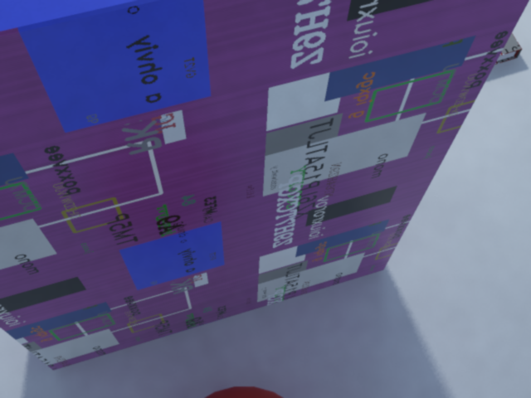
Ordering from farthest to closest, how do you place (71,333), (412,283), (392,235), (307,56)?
(412,283), (392,235), (71,333), (307,56)

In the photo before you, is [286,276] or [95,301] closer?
[95,301]

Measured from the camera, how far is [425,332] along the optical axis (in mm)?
428

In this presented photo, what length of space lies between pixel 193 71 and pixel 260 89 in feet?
0.087

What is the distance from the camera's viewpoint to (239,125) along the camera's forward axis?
228 mm

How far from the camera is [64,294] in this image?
0.311 m

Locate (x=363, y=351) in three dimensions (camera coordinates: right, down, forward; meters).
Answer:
(0.060, 0.093, 0.422)

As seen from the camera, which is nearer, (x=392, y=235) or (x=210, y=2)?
(x=210, y=2)

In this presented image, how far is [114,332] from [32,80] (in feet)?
0.768

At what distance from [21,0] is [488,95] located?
40.6 centimetres

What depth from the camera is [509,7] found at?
0.216 meters

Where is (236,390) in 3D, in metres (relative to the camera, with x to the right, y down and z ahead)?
(-0.015, 0.098, 0.356)

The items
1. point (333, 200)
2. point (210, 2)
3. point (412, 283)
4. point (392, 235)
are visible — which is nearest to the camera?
point (210, 2)

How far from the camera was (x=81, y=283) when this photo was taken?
1.006ft

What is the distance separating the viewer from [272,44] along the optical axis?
195 millimetres

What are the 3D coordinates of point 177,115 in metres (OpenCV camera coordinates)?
(-0.027, -0.025, 0.212)

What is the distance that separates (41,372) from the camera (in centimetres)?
41.2

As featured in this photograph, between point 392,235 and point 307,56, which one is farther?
point 392,235

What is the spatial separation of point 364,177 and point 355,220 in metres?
0.050

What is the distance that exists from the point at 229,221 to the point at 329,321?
6.23 inches

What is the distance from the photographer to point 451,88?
9.92 inches

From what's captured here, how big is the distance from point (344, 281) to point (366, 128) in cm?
19.7

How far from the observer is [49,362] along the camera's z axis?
1.298 ft
